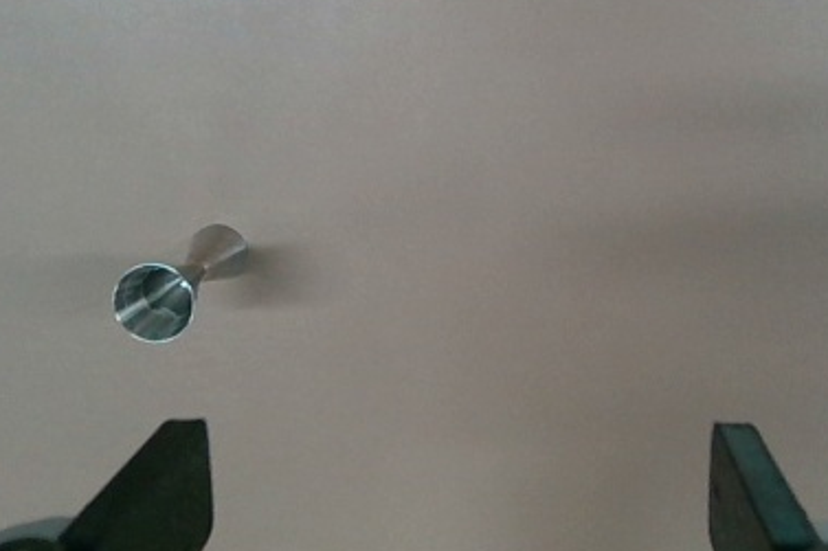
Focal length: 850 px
How far ahead, along the approach direction, is the jigger at (174, 282) from the gripper fingers, in cm? 35.2 centimeters
How should I move, left or right, to get my gripper in line with the jigger at (174, 282)? left
